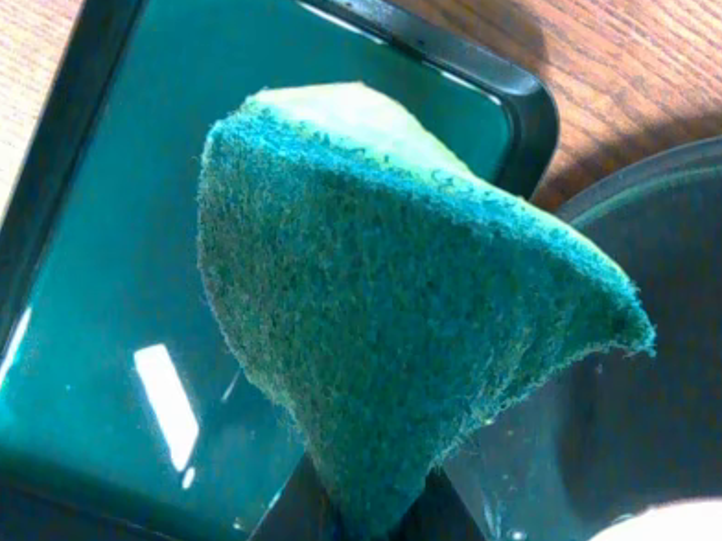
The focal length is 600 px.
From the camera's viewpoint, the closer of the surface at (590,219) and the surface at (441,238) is the surface at (441,238).
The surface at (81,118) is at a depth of 25 cm.
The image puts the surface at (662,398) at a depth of 31 cm.
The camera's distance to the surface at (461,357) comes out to 7 cm.
